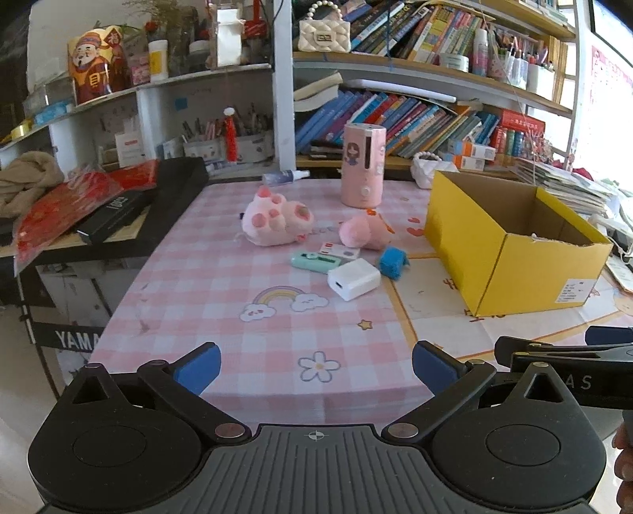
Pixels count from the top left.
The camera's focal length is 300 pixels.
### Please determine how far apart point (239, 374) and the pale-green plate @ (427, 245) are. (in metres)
Pale-green plate not found

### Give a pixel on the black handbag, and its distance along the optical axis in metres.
Not in the image

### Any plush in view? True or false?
True

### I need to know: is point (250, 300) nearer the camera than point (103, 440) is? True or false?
False

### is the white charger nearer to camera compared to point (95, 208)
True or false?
True

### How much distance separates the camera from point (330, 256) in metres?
0.408 m

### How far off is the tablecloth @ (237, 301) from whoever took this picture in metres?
0.355 m

